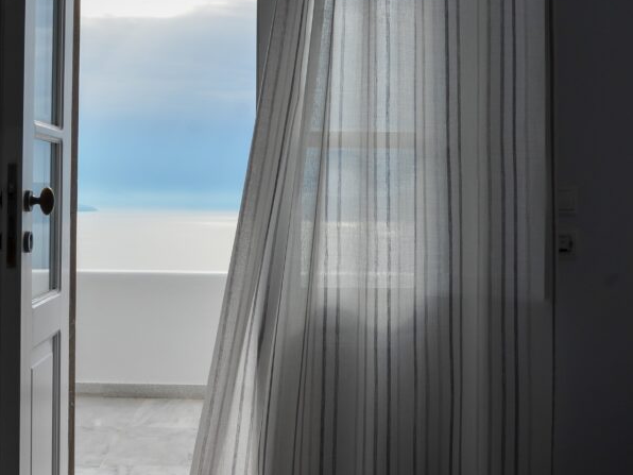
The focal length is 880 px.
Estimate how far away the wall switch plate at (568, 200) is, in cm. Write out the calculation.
Opposite edges: (566, 186), (566, 218)
Real span ≈ 9.0 cm
Apparent span = 218 - 186 = 32 px
Depth = focal length * real span / apparent span = 880 * 9.0 / 32 = 247.5 cm
